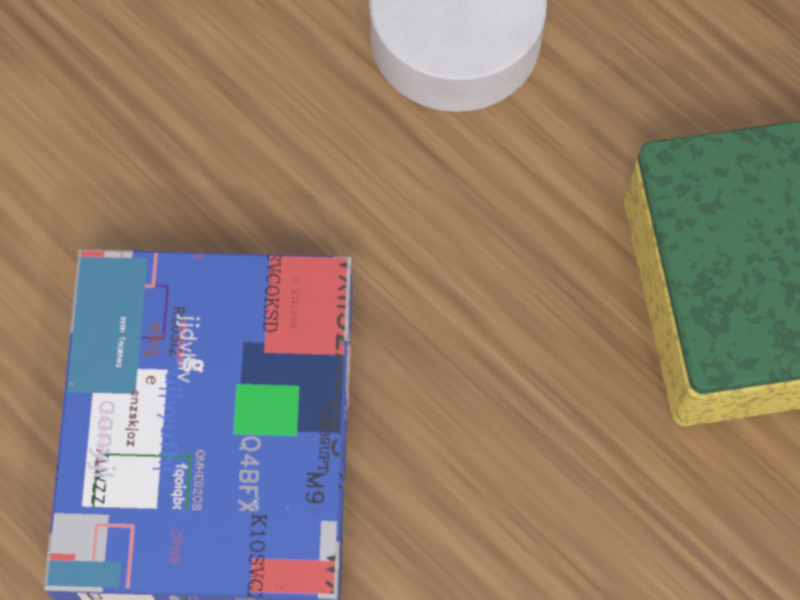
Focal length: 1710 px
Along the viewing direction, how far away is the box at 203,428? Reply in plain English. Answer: Approximately 17.1 inches.
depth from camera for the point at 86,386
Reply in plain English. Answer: I'd say 17.3 inches.
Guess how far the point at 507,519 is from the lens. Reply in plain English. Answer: I'd estimate 18.0 inches.
